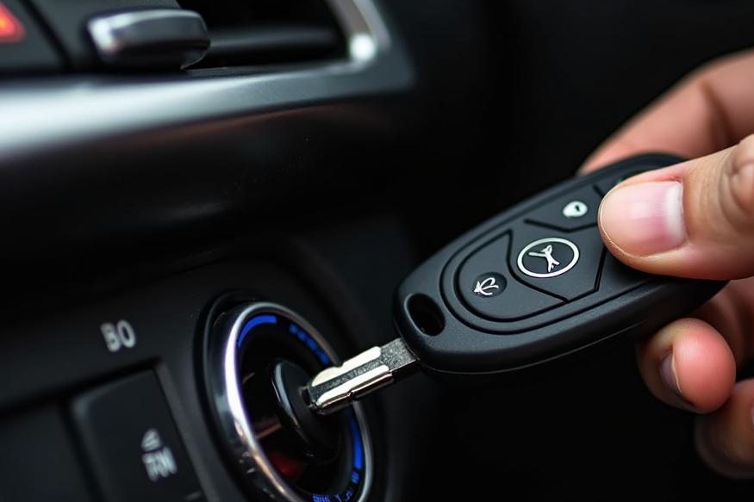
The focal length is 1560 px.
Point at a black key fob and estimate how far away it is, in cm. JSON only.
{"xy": [538, 283], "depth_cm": 30.5}
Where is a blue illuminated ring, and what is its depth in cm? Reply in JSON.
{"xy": [251, 447], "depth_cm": 27.7}
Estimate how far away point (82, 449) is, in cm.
25.9
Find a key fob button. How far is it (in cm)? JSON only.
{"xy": [498, 285], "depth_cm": 30.7}
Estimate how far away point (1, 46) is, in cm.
25.4
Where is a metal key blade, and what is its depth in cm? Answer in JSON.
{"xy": [359, 376], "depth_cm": 29.8}
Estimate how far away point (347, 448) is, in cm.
30.8
